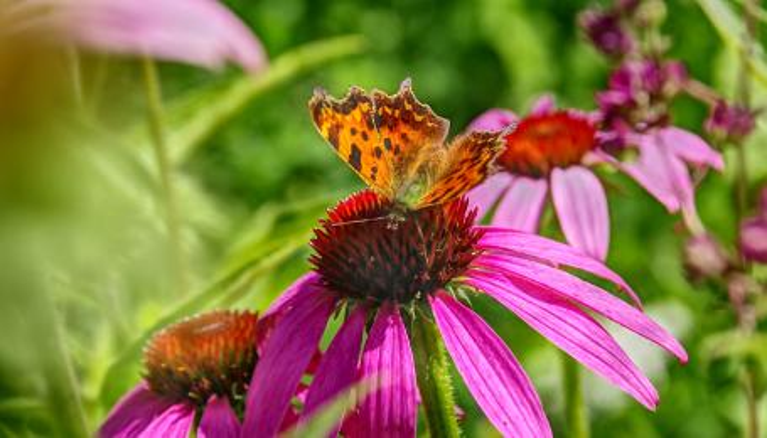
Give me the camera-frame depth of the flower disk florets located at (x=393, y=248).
368 millimetres, roughly.
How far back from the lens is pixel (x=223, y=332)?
I'd say 393 millimetres.
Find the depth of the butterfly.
I'd say 366 millimetres.
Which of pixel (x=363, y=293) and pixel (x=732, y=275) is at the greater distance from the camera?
Pixel (x=732, y=275) is the more distant one.
